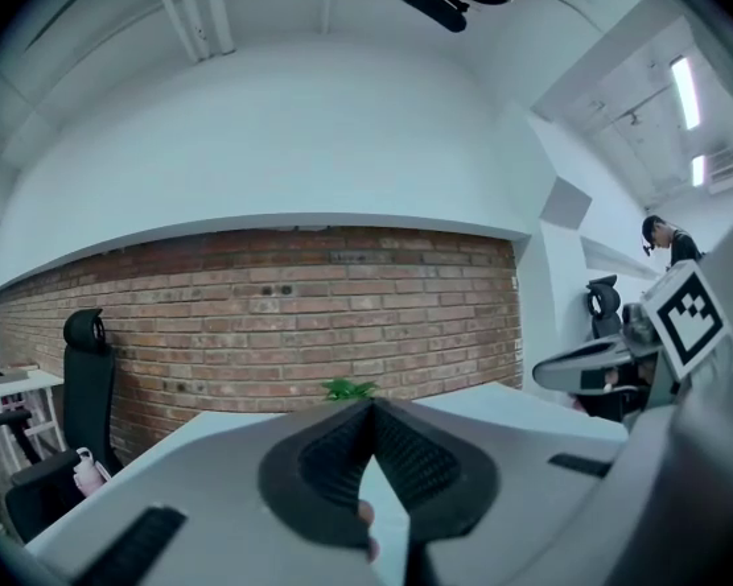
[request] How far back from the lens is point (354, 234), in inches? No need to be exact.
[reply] 29 inches
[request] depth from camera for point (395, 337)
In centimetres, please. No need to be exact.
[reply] 72 centimetres
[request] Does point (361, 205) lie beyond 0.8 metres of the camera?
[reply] no
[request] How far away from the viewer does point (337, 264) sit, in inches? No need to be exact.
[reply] 28 inches
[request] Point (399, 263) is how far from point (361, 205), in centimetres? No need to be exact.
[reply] 27 centimetres
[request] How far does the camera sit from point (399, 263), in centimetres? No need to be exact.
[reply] 76 centimetres
